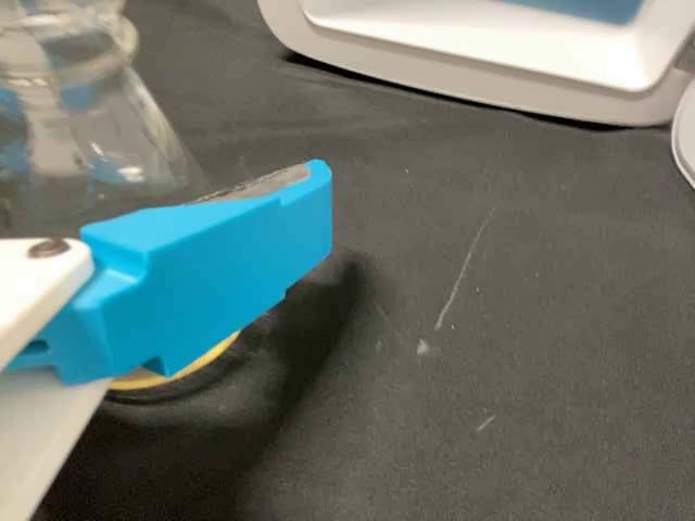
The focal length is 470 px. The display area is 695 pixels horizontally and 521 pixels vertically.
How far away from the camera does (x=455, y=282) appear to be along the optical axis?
0.202m

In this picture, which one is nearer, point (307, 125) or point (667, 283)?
point (667, 283)

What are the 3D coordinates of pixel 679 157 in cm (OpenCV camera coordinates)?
(19.3, -5.9, 27.9)

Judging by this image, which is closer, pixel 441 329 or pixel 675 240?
pixel 441 329

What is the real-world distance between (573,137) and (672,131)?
5.6 centimetres

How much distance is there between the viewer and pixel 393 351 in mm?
175

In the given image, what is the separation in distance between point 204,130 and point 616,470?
0.801 feet

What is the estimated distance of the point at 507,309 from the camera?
194 millimetres

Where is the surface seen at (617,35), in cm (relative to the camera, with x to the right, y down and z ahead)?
(17.5, -14.5, 31.1)

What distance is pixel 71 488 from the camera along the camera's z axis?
0.460ft

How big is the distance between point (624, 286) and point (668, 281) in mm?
24

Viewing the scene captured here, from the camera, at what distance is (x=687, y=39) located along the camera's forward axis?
265 mm

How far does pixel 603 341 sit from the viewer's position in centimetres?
18.8

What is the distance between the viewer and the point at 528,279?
208mm

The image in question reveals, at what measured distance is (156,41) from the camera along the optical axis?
0.342m

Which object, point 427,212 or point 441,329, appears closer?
point 441,329

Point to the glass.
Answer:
[81,121]

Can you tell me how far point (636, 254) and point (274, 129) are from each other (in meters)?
0.201
